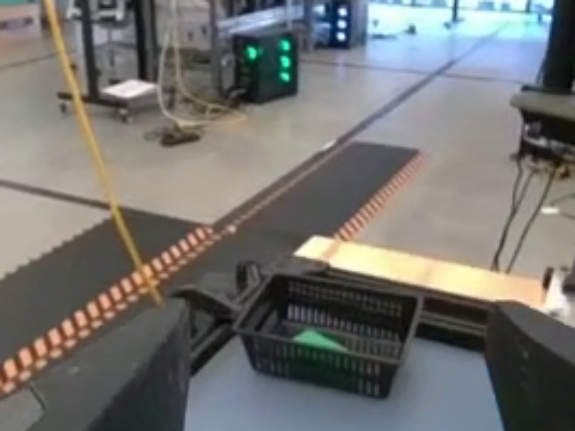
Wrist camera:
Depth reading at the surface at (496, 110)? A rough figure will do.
~488 centimeters
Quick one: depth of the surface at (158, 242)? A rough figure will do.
~296 centimeters
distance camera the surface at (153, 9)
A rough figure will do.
~515 centimeters
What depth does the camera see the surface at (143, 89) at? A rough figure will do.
~498 centimeters
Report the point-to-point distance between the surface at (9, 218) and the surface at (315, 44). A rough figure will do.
~390 centimeters
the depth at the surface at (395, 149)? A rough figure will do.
~414 centimeters
